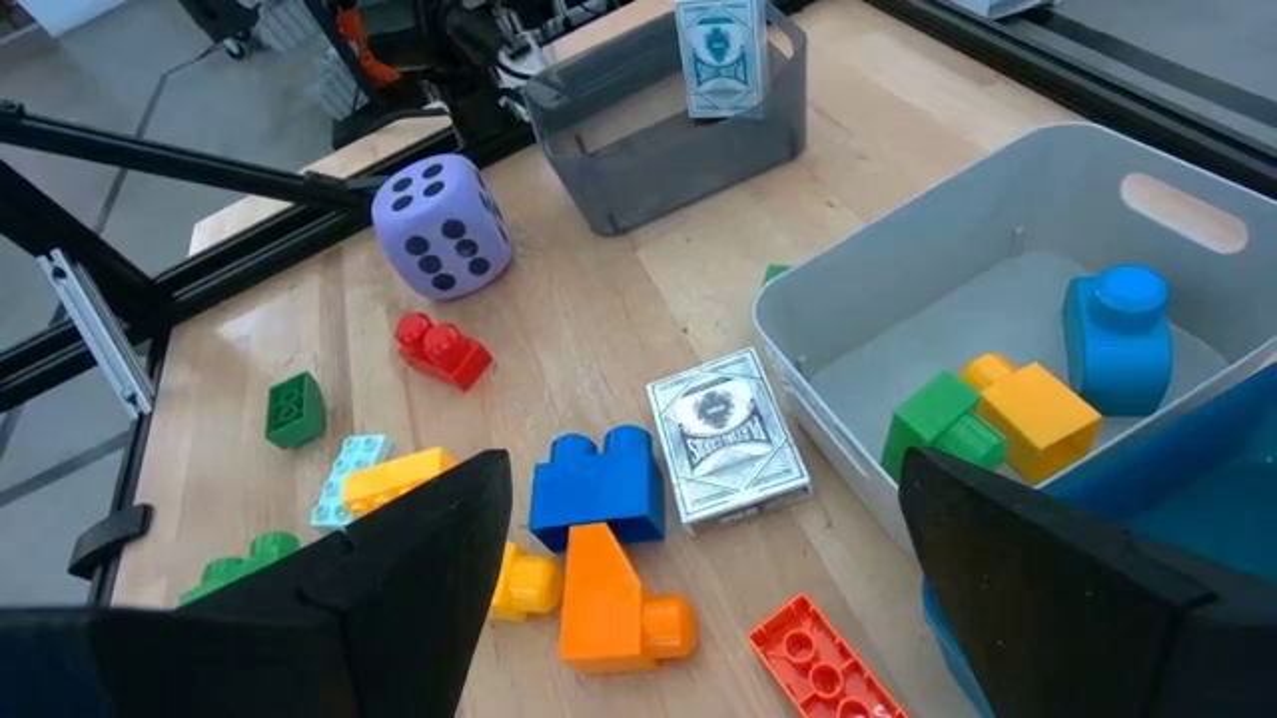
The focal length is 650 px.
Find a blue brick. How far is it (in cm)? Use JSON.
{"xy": [595, 487], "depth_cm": 32.7}
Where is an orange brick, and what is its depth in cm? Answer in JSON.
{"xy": [627, 629], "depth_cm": 28.0}
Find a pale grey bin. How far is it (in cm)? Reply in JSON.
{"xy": [932, 290], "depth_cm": 35.9}
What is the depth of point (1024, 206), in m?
0.34
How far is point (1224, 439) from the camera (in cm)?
25.0
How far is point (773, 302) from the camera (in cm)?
31.2
